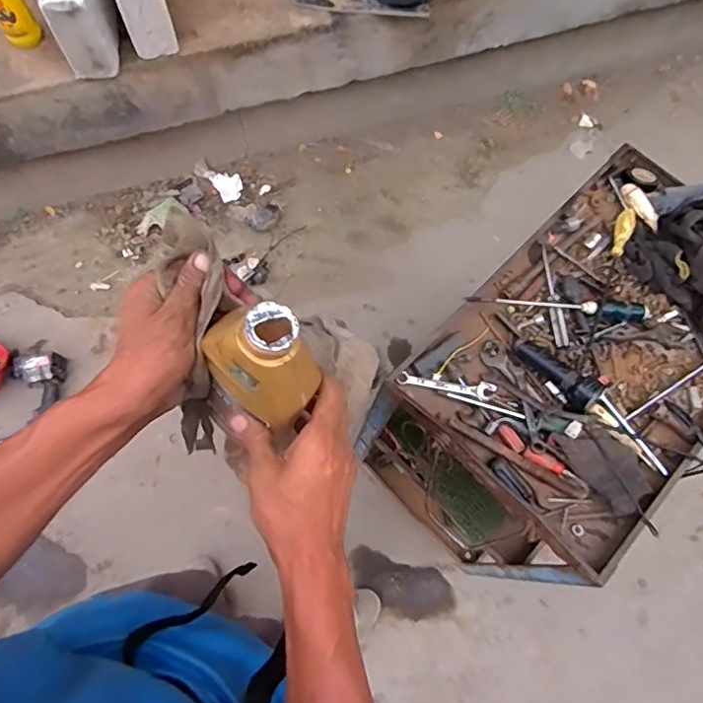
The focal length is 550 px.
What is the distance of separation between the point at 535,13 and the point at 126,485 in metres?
1.705

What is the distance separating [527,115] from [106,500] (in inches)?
69.49

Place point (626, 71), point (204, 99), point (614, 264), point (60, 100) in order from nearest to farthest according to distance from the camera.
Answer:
point (614, 264)
point (60, 100)
point (204, 99)
point (626, 71)

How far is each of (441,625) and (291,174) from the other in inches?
54.30

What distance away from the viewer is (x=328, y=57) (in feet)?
4.798

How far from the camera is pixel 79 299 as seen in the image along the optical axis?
63.59 inches

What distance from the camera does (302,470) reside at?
0.403 meters

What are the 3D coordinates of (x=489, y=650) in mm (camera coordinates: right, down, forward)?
(337, 729, 1345)

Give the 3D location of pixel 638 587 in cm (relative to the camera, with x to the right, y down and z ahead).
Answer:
(72.7, 59.7, 139.5)

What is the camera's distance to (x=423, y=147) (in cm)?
182.7

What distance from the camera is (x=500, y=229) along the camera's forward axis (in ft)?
5.824

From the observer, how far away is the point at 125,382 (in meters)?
0.396

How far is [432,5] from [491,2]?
0.543 ft

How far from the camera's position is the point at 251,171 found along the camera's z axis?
1766 millimetres

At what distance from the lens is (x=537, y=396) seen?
823 millimetres

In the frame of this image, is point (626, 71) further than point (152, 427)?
Yes

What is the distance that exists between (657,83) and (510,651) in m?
1.894

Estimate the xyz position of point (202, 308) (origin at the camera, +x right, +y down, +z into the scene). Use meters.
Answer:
(-0.110, -0.032, 0.409)

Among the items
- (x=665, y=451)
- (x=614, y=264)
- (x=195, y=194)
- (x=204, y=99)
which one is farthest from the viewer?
(x=195, y=194)

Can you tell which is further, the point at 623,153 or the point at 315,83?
the point at 315,83

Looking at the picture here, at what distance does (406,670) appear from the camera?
1346 mm

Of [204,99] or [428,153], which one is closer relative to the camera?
[204,99]

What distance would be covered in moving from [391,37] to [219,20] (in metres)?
0.448
